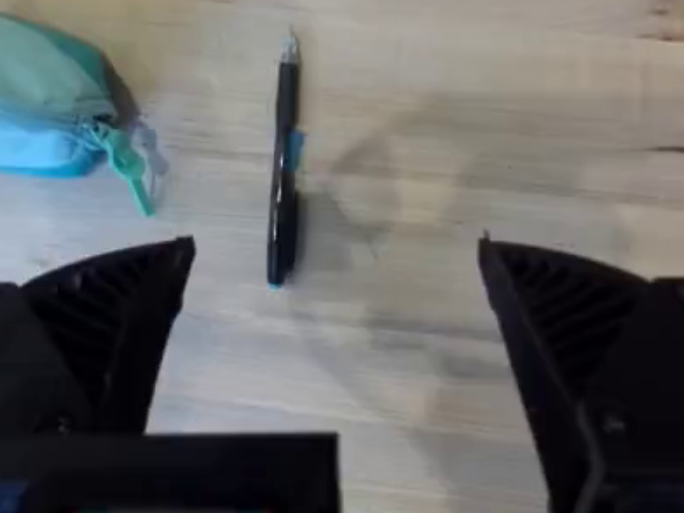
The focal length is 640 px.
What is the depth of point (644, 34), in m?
0.352
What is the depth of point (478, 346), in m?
0.371
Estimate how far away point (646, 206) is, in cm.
35.8
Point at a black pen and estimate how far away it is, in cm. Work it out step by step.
Position in the image: (285, 198)
Edge pixels: (282, 285), (284, 46)
Apparent span = √((284 − 282)² + (285 − 46)²) = 239 px
Real span ≈ 13.9 cm
Distance = focal length × real span / apparent span = 640 × 13.9 / 239 = 37.2 cm
